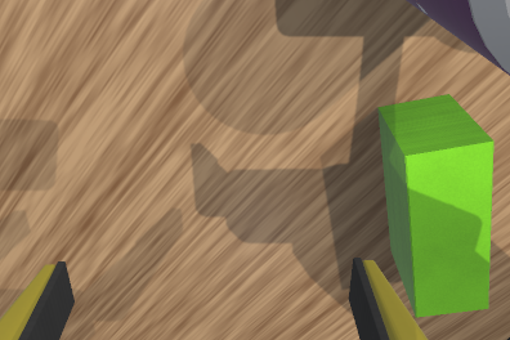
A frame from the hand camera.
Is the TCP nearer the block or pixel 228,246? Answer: In the comparison of the block and pixel 228,246, the gripper's nearest is the block.
